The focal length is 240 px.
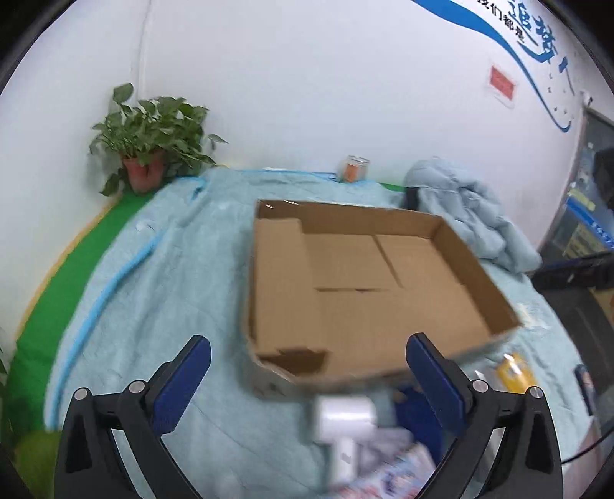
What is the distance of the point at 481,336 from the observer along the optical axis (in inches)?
14.65

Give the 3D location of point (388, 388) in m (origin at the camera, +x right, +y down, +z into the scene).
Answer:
(0.115, 0.175, 0.289)

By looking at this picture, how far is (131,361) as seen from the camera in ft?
0.799

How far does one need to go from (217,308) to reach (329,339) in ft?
0.595

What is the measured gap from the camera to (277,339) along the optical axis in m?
0.259

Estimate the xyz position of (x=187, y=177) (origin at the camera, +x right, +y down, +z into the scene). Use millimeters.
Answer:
(-396, -290, 666)

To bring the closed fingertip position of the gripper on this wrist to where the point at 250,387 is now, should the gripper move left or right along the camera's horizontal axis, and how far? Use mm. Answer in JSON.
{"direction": "left", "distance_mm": 73}

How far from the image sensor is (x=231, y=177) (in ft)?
2.396

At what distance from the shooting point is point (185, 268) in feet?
1.326

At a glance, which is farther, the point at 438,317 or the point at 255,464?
the point at 438,317

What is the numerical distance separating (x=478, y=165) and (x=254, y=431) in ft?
4.939

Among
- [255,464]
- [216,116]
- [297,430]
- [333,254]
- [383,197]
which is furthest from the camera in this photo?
[383,197]

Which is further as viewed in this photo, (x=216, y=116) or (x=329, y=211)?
(x=216, y=116)

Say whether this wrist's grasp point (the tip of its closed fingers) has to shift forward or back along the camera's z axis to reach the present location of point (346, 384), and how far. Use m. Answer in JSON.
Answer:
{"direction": "forward", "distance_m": 0.112}

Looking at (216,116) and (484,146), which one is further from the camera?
(484,146)

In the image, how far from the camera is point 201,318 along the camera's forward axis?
329mm

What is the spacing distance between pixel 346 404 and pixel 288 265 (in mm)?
213

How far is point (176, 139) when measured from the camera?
0.498 metres

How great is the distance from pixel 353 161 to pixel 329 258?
1.809 feet

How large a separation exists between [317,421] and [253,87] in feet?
2.869

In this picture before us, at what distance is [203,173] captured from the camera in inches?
27.21

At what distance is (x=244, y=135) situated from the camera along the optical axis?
0.722 metres

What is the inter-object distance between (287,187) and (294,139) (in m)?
0.197

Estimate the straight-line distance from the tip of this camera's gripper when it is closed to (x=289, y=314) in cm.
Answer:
16.2

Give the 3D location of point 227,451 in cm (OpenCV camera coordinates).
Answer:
(-9.2, 21.4, 19.6)

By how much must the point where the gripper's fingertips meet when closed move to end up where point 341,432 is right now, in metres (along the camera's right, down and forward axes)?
(0.037, 0.145, 0.075)

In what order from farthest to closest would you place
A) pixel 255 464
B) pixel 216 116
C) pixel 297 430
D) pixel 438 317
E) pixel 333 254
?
pixel 216 116 → pixel 333 254 → pixel 438 317 → pixel 297 430 → pixel 255 464
